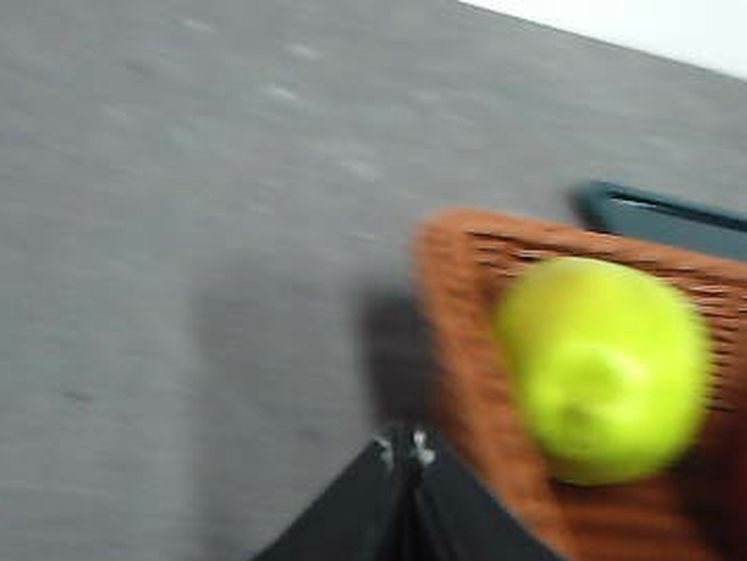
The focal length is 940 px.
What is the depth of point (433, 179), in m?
0.494
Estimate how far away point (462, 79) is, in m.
0.629
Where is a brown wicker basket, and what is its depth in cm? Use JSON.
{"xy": [642, 535], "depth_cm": 30.2}
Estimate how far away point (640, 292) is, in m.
0.282
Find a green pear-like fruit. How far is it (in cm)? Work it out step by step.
Location: (605, 346)
Endpoints: (577, 256), (645, 474)
Size in the image = √((645 - 577)² + (474 - 256)²) = 228 px
Real size ≈ 6.8 cm
Depth = focal length · real size / size in the image = 940 · 6.8 / 228 = 28.0 cm
